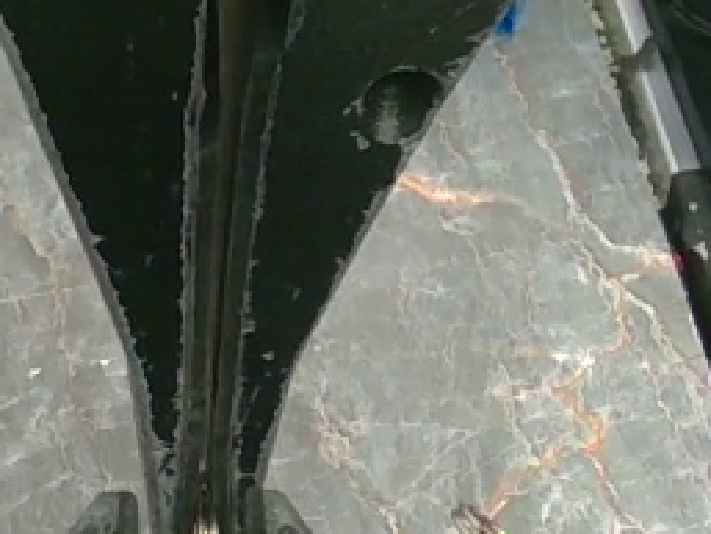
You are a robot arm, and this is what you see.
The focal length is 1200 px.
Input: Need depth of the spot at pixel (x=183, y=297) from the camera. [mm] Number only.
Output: 126
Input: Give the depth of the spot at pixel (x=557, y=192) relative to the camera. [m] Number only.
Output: 0.438
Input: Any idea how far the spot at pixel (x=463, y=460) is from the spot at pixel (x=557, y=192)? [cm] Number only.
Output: 11.4
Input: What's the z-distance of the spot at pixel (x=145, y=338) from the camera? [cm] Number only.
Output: 12.9
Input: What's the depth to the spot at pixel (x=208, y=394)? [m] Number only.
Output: 0.136
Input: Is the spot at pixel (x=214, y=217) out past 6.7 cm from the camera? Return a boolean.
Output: True
